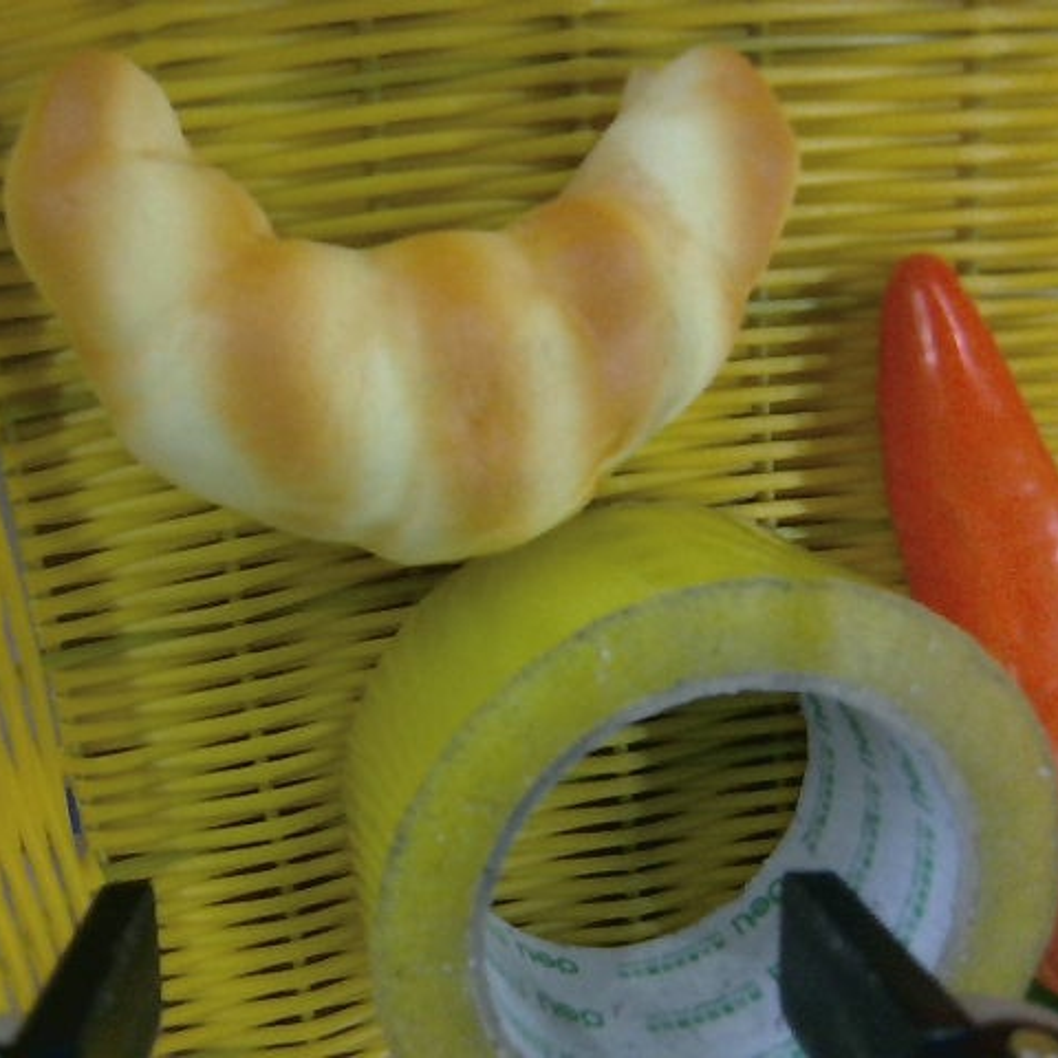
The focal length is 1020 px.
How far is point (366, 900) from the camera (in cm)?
15.9
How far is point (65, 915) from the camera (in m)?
0.185
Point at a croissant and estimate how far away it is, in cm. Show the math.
Pixel: (417, 397)
Opposite edges: (52, 310), (744, 303)
Size in the image = √((744 - 52)² + (310 - 303)²) = 692 px
Physical size ≈ 10.1 cm
Distance from the camera = focal length × physical size / size in the image = 1020 × 10.1 / 692 = 14.9 cm
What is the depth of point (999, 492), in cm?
17.7
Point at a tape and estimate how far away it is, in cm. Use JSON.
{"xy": [642, 611], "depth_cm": 14.3}
